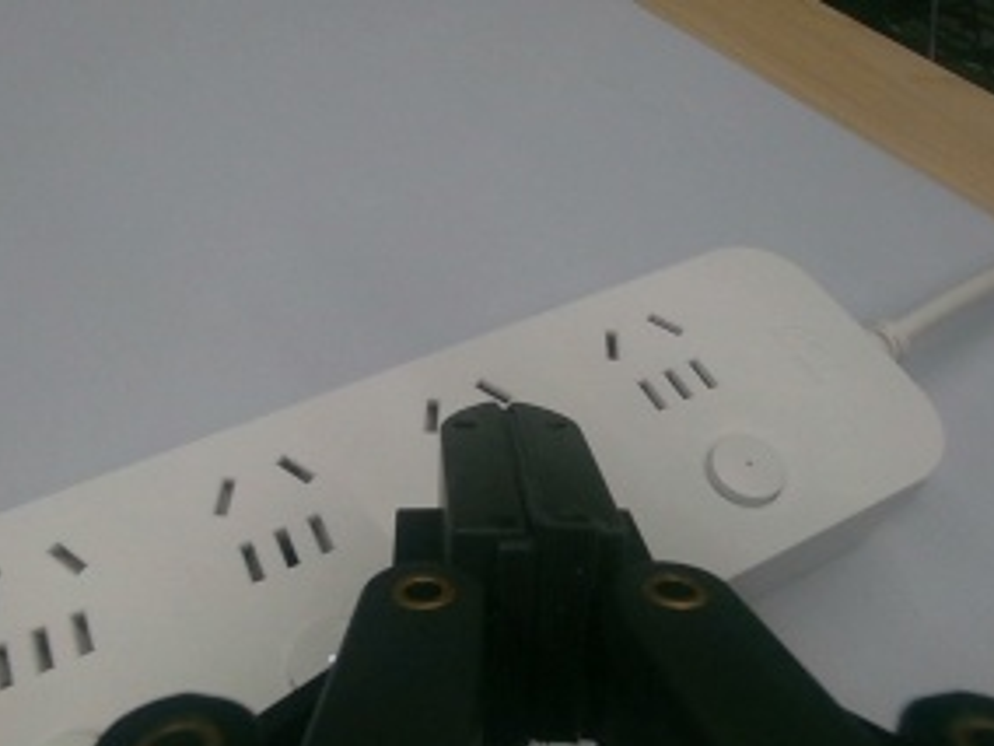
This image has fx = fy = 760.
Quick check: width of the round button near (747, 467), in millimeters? 14
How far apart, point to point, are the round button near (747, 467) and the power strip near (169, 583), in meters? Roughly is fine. 0.11
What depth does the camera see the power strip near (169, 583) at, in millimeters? 130
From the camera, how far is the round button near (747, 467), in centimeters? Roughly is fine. 14
